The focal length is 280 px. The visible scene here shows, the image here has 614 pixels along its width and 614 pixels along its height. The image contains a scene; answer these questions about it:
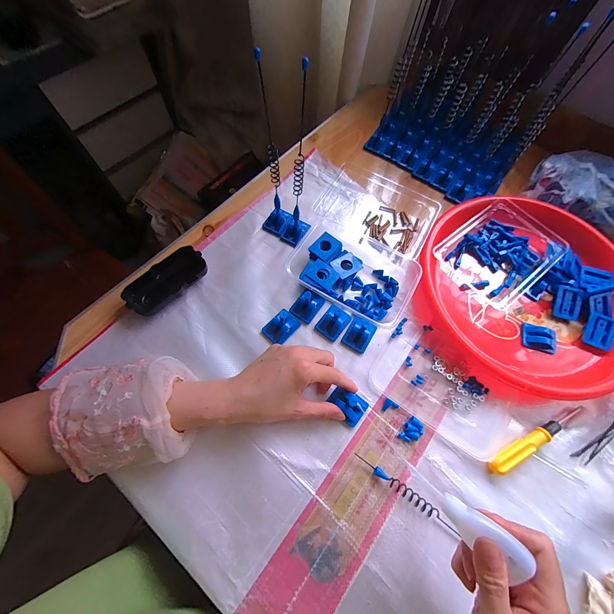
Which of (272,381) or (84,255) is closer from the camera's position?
(272,381)

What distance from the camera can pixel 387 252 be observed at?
440mm

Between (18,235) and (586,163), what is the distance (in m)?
1.298

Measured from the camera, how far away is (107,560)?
0.943 ft

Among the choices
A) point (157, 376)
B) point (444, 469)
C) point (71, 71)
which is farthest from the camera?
point (71, 71)

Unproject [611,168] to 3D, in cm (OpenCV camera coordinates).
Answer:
(48.3, -22.0, 44.5)

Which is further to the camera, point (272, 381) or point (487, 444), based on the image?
point (487, 444)

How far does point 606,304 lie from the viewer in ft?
1.304

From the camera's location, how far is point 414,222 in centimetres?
45.9

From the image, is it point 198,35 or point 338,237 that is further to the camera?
point 198,35

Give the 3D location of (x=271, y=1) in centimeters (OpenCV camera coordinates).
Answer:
(-7.7, -66.3, 60.8)

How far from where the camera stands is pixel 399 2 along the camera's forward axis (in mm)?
499

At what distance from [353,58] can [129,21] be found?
0.665 metres

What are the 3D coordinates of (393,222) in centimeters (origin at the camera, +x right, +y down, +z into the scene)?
(14.2, -13.9, 46.1)

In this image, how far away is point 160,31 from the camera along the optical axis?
2.670 ft

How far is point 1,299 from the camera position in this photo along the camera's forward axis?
33.53 inches

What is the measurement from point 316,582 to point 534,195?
609 mm

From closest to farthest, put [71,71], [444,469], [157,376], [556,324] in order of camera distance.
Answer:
[157,376]
[444,469]
[556,324]
[71,71]

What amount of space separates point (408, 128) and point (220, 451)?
613mm

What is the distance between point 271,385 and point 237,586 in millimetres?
194

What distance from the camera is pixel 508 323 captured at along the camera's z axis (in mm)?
393

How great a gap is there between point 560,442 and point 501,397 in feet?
0.264

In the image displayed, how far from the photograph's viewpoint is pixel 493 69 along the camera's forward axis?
1.494 feet
